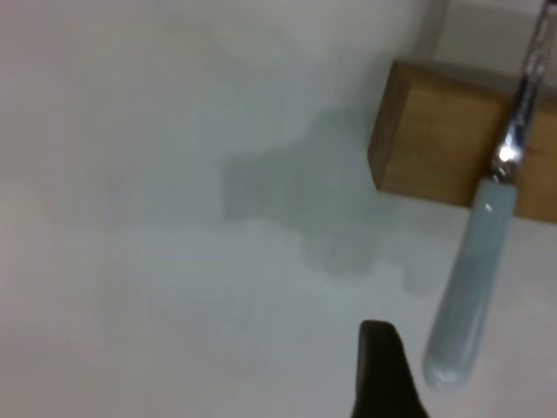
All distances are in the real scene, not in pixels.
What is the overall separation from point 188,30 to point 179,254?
0.304 ft

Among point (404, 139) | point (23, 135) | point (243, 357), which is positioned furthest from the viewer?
point (243, 357)

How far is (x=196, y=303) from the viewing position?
241 millimetres

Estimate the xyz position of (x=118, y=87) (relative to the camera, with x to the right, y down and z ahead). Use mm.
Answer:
(-59, -48, 204)

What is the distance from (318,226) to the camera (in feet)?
0.728

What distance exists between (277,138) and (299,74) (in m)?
0.026

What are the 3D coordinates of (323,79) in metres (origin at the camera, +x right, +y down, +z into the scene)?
(0.018, -0.050, 0.197)

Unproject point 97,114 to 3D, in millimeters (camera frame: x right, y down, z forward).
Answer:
(-68, -38, 204)

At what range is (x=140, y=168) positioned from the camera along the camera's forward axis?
21.1cm

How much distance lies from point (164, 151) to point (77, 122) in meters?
0.037

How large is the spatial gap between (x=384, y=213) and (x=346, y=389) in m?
0.092

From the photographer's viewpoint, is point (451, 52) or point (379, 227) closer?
point (451, 52)

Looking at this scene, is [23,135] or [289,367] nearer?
[23,135]

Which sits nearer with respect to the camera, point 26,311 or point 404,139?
point 404,139

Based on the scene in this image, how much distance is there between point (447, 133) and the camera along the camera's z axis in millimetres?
155

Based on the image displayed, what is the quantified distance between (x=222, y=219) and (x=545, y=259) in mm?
137

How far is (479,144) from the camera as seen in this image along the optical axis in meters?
0.154

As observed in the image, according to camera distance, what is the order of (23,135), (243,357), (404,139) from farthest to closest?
(243,357) → (23,135) → (404,139)

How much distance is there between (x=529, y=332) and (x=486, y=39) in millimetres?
137

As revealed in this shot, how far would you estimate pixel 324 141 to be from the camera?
0.678 feet

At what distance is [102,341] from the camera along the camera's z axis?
0.835 ft

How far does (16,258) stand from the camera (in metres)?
0.238

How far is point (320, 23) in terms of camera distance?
189 mm
